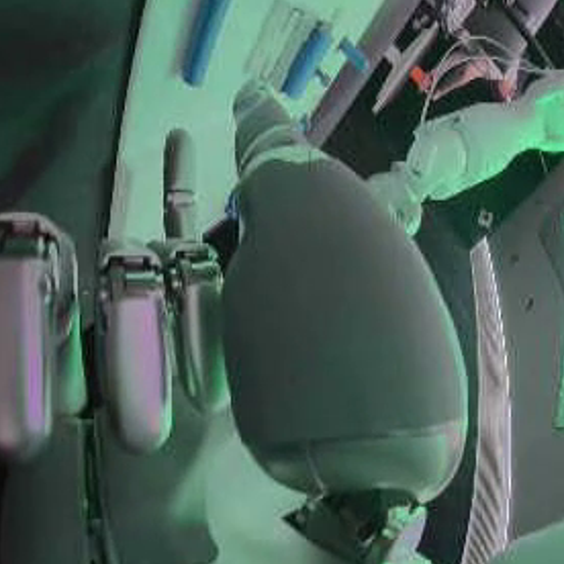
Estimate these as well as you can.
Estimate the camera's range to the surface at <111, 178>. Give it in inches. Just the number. 6.2
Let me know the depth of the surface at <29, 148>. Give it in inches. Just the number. 3.5
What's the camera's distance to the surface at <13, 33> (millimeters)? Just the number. 49
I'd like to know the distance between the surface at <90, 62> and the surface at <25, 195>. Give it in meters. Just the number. 0.071
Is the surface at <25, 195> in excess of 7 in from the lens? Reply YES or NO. NO
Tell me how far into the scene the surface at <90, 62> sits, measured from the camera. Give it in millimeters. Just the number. 87
